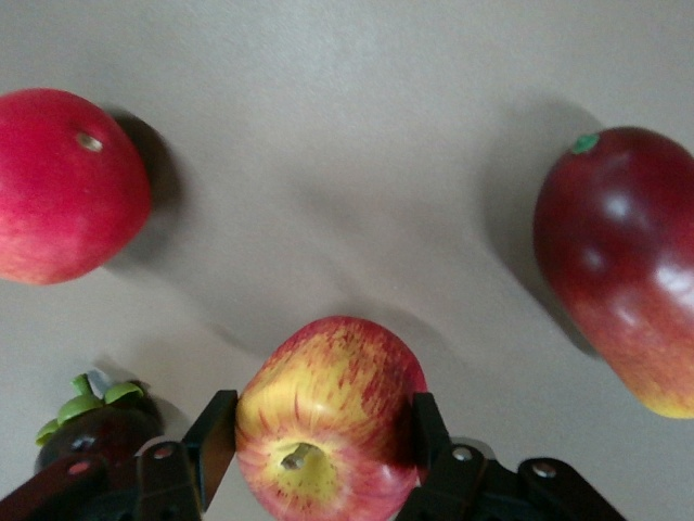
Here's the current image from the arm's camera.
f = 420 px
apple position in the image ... x=330, y=418
